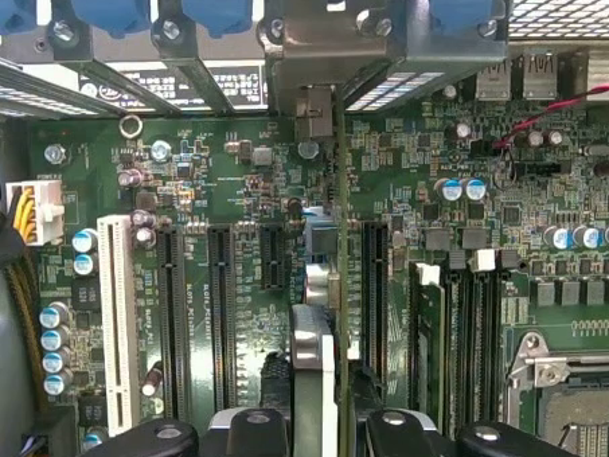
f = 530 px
In camera coordinates, the gpu at [315, 422] has a depth of 0.144 m.
The picture puts the point at [520, 172] at a depth of 0.216 m.
Of the point at [145, 364] and the point at [276, 30], nearest the camera position is the point at [276, 30].
Between the point at [59, 247] and the point at [304, 324], the one that lies farther from the camera is the point at [59, 247].
The point at [291, 202] lies at roughly 0.214 m from the camera.
The camera's distance to the point at [559, 45] comes out to 0.183 m.
